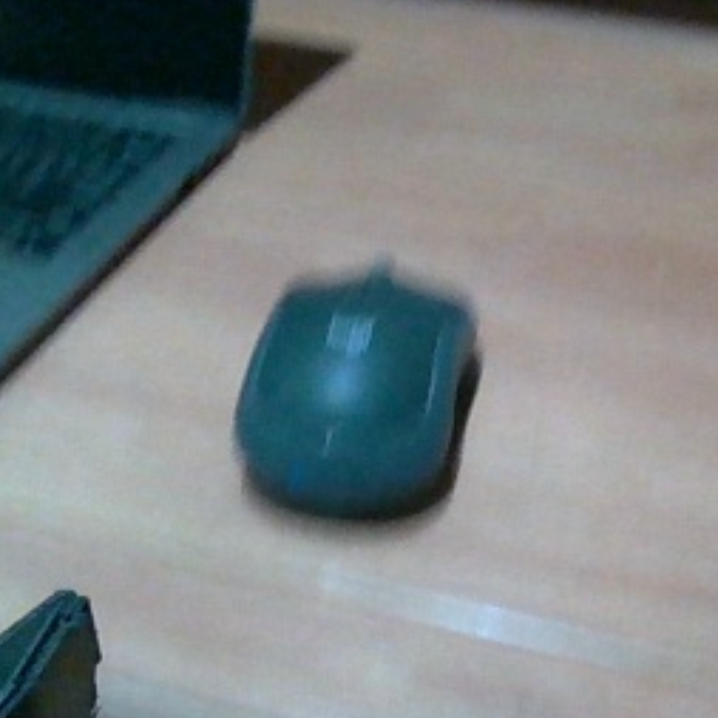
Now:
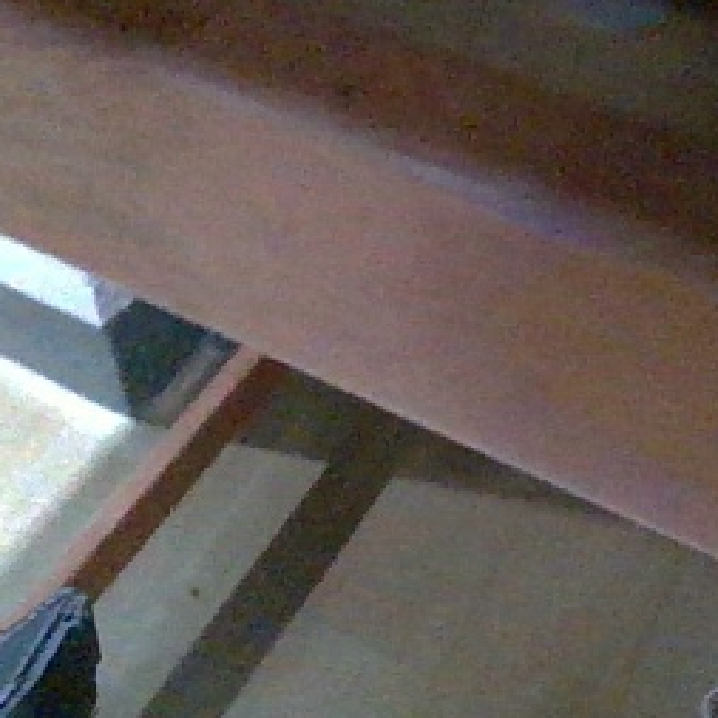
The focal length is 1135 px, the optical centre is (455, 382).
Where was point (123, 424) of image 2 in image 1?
out of view
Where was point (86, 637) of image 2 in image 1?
on the gripper
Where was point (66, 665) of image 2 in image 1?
on the gripper
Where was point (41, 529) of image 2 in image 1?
out of view
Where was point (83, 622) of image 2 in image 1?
on the gripper
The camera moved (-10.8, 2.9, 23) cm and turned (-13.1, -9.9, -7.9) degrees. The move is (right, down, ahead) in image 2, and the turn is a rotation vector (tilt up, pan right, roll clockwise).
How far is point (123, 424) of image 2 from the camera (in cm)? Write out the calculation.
Match in image 1: out of view, so can't triangulate
Depth ≈ 89.4 cm
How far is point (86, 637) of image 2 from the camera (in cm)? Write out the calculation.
Match in image 1: it moves with the camera, so can't triangulate
Depth ≈ 9.7 cm
